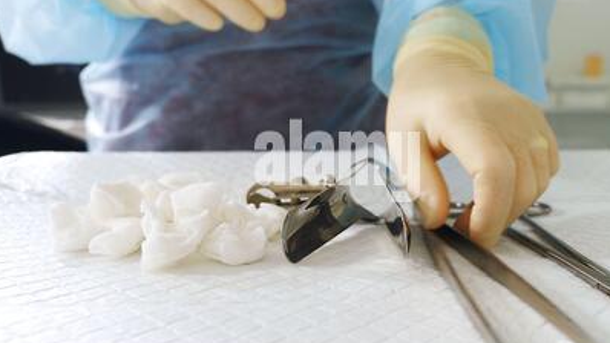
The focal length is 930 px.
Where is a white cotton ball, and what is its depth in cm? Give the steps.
Location: (172, 239)
Edges: (141, 254), (212, 219)
Apparent size = √((212 − 141)² + (254 − 219)²) = 79 px
Real size ≈ 5.1 cm
Depth = focal length × real size ÷ apparent size = 930 × 5.1 ÷ 79 = 60.0 cm
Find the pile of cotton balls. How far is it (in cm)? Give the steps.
Location: (167, 222)
Edges: (51, 216), (281, 225)
Apparent size = √((281 − 51)² + (225 − 216)²) = 230 px
Real size ≈ 15.7 cm
Depth = focal length × real size ÷ apparent size = 930 × 15.7 ÷ 230 = 63.5 cm
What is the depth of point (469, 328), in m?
0.531
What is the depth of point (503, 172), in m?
0.641
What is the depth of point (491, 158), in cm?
64.2
